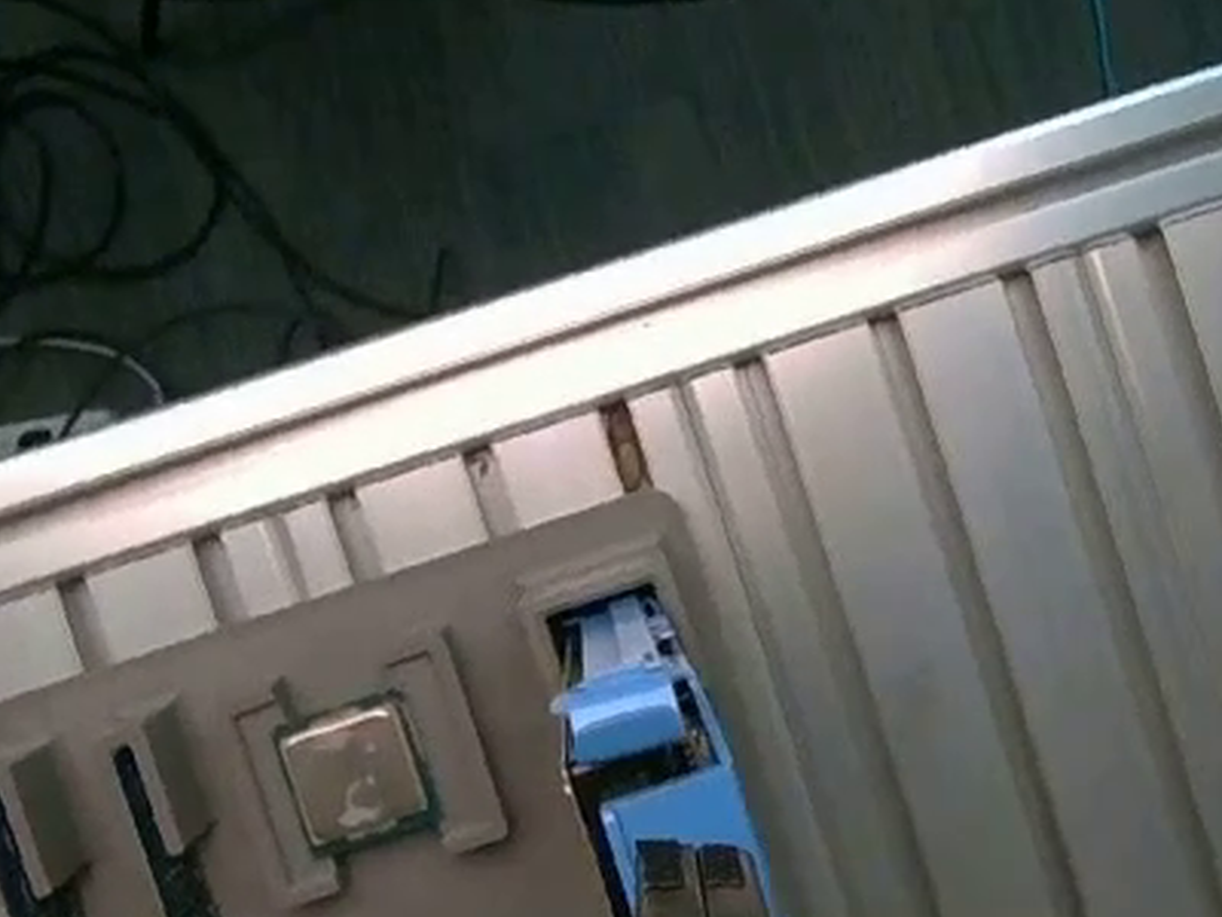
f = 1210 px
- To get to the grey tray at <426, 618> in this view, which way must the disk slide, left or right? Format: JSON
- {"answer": "left"}
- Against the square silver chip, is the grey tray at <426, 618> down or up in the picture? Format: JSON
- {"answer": "up"}
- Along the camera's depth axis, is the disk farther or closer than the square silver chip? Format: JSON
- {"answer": "closer"}
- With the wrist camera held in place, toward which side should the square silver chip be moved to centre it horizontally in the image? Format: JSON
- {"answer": "right"}
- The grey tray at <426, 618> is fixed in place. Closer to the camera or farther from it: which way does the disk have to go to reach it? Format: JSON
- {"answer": "farther"}
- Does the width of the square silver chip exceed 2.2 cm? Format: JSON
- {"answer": true}
